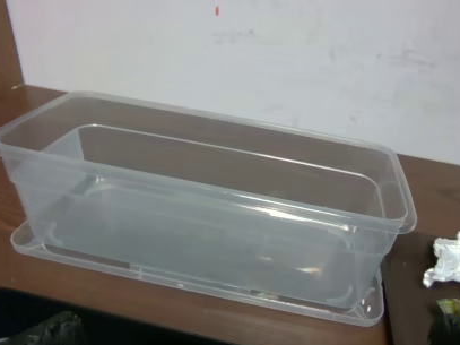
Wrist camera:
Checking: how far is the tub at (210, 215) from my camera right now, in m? 0.263m.
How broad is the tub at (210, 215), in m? 0.167m.
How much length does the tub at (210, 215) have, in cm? 28.9cm.
